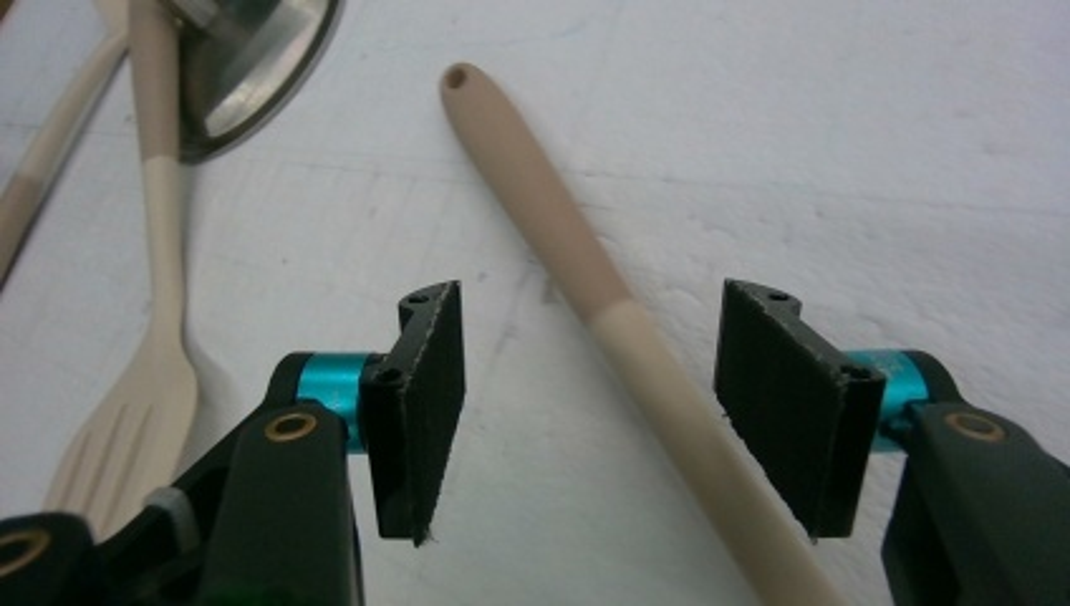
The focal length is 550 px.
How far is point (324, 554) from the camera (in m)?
0.05
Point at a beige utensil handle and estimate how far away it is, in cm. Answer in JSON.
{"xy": [755, 528], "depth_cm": 12.2}
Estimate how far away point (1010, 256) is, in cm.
12.0
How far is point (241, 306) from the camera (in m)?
0.22
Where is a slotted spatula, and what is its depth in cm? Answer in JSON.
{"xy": [124, 450], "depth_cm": 19.3}
